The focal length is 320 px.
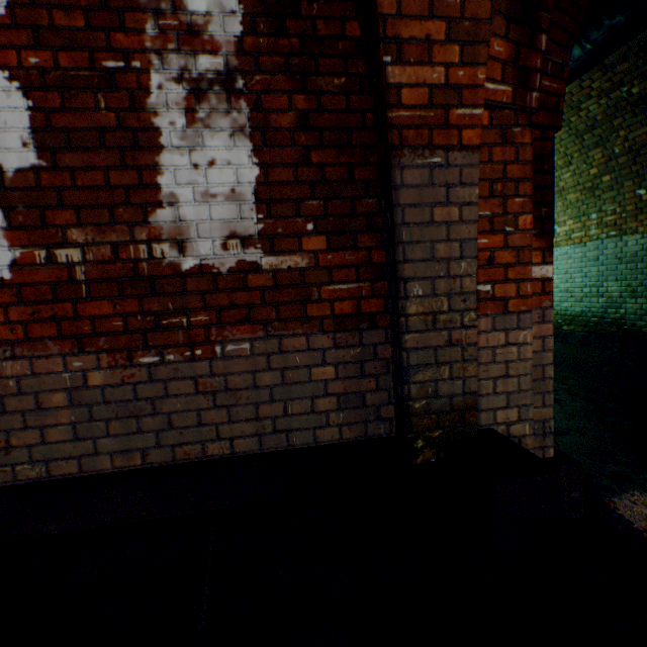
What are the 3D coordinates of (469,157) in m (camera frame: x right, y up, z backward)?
(0.75, 0.85, -1.65)

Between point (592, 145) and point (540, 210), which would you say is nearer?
point (540, 210)

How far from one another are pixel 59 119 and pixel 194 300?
106cm

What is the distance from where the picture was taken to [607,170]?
526 cm

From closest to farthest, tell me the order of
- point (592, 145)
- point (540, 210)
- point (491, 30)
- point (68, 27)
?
point (68, 27)
point (491, 30)
point (540, 210)
point (592, 145)

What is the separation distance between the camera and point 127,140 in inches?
63.8

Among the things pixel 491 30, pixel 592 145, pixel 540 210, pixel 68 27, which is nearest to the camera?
pixel 68 27

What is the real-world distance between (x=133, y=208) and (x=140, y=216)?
0.16ft

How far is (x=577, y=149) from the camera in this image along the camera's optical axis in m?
5.48

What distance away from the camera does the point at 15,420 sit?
5.46 feet

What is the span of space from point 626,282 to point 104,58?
7.10 metres

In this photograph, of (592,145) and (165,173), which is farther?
(592,145)

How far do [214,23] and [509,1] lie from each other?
1.52 metres

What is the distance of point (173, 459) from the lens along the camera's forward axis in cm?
179

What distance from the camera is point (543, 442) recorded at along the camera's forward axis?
7.11 feet

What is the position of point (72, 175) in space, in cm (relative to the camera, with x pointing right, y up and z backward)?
(-124, 73, -160)

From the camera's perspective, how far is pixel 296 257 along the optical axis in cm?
178

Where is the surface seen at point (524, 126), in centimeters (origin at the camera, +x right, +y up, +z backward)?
(111, 109, -179)

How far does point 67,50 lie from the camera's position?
1551 mm

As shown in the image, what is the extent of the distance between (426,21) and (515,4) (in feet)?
2.00

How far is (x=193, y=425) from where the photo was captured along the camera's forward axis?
1.79 m

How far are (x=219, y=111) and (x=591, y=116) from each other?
20.0 ft
